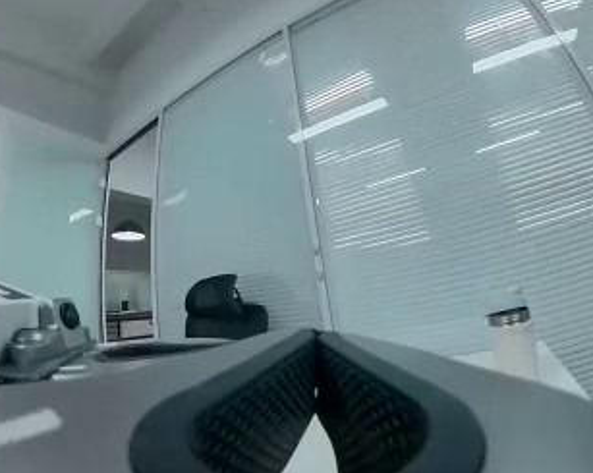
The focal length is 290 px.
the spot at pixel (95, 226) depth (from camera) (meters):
2.27
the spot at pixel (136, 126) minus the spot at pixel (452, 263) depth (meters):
1.24
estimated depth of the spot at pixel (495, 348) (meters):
0.48
